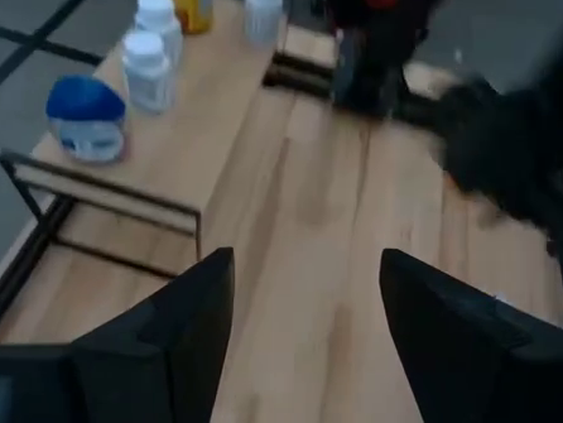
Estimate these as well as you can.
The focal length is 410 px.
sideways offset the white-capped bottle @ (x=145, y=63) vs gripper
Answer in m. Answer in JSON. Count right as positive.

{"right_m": -0.149}

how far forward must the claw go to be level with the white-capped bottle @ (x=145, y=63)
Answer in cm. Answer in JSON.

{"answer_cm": 35.3}

